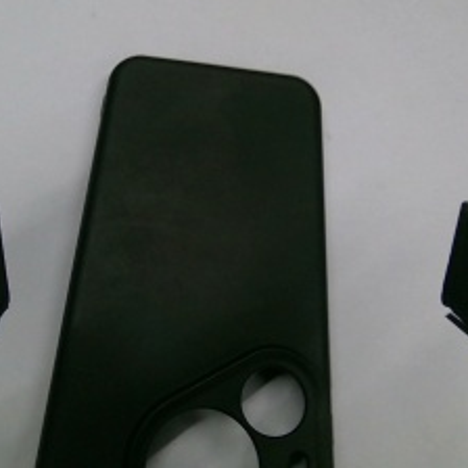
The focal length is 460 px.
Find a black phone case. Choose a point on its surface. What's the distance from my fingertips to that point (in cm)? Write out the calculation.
Where the fingertips would meet: at (237, 225), depth ≈ 11.2 cm
Black phone case: at (195, 312), depth ≈ 13.2 cm
Ahead = object depth - fingertip depth = 13.2 - 11.2 = 2.0 cm
Right of the fingertips ≈ -1.0 cm
Down from the fingertips ≈ 2.5 cm
Total distance = √(ahead² + right² + down²) = √(2.0² + (-1.0)² + 2.5²) = 3.4 cm
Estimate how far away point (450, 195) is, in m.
0.168
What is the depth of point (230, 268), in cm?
13.8
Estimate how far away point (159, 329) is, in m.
0.129
